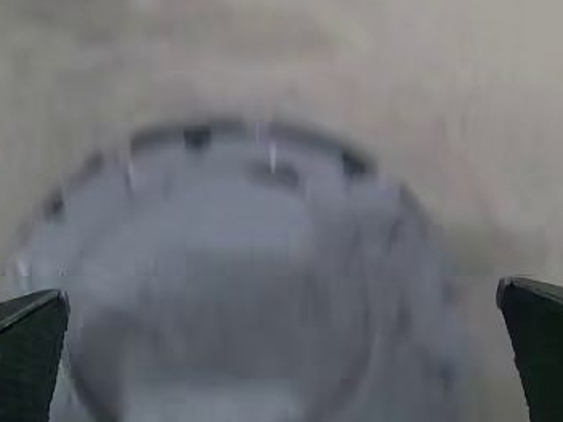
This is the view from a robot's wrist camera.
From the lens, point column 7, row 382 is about 74 mm away.
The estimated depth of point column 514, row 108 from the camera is 152 mm.
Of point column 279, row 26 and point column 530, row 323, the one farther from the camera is point column 279, row 26.
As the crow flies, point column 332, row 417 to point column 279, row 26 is 105 mm.
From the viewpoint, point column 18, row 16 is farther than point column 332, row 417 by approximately 67 mm.
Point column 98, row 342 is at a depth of 109 mm.
